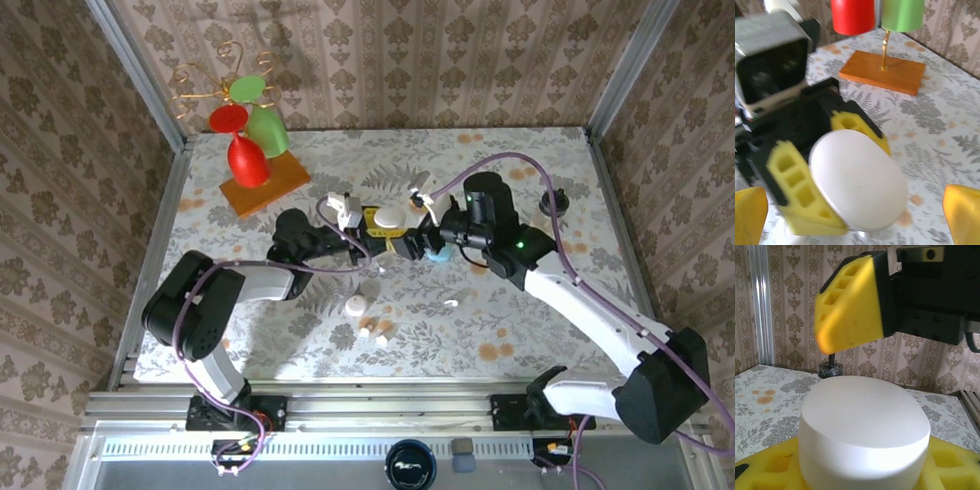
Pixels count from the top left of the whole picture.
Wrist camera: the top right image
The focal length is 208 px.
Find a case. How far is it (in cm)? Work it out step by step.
Pixel: (860, 179)
Edge pixels: (821, 137), (895, 221)
Span in the image = sqrt((895 - 821)^2 + (221 - 137)^2) = 112 px
Real span ≈ 5.8 cm
Distance = focal length * real span / span in the image = 208 * 5.8 / 112 = 10.8 cm
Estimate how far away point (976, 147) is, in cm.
40.6
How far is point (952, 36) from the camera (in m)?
0.58
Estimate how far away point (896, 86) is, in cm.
51.4
